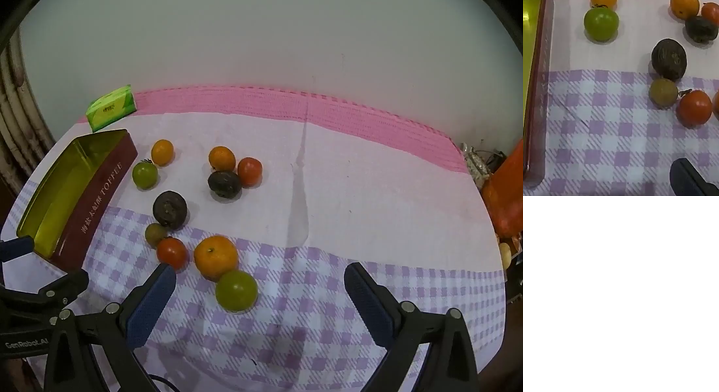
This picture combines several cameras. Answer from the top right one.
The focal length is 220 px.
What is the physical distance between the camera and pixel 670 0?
247 mm

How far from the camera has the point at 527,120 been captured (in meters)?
0.136

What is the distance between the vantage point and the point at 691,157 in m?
0.186

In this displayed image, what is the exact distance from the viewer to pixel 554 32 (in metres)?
0.232

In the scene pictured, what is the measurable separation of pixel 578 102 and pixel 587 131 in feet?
0.093

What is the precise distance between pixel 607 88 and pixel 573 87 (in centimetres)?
3.2

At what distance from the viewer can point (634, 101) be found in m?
0.203

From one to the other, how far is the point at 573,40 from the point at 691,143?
6.30 inches

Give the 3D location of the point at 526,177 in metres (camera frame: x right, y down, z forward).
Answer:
(-0.060, 0.053, 0.126)

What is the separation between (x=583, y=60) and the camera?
0.218 metres

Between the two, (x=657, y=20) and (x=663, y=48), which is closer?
(x=663, y=48)

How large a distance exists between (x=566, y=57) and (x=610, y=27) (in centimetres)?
5.5

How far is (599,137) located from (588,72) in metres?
0.065

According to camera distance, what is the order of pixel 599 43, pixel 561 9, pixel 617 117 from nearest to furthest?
pixel 617 117 < pixel 599 43 < pixel 561 9

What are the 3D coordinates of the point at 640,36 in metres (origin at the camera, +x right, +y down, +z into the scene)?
(0.023, -0.068, 0.239)

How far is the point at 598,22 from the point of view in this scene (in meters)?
0.209

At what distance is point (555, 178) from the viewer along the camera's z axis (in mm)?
167

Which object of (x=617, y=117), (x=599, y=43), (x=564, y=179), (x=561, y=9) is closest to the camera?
(x=564, y=179)

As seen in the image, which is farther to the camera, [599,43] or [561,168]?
[599,43]

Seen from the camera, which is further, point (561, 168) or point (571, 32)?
point (571, 32)

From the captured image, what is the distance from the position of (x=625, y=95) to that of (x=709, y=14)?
0.147 metres

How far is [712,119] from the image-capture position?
0.203 metres

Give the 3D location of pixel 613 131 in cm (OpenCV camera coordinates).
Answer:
(-0.6, 2.9, 18.9)
